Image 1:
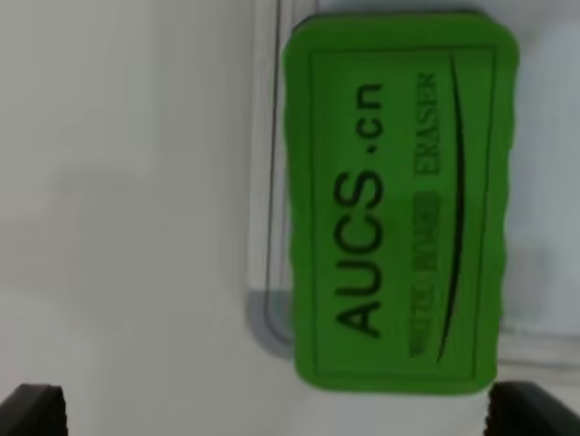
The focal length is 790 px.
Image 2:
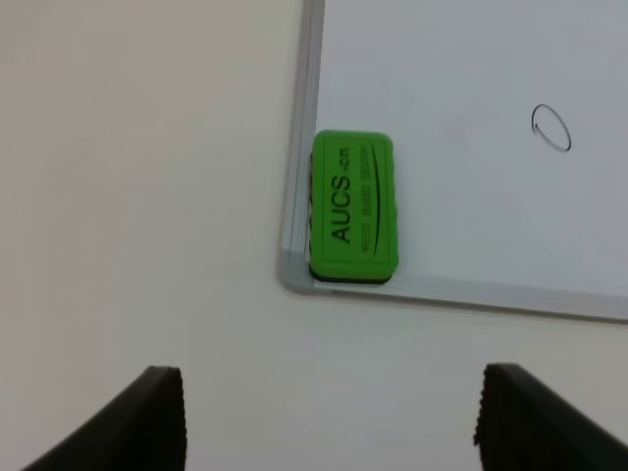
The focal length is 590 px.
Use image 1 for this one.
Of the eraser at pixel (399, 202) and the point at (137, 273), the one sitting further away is the point at (137, 273).
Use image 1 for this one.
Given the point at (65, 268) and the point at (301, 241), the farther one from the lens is the point at (65, 268).
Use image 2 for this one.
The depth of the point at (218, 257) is 41.1 centimeters.
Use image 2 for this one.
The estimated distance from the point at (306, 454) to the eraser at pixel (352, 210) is 15.8 centimeters.
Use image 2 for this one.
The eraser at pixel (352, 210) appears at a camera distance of 40.3 centimeters.
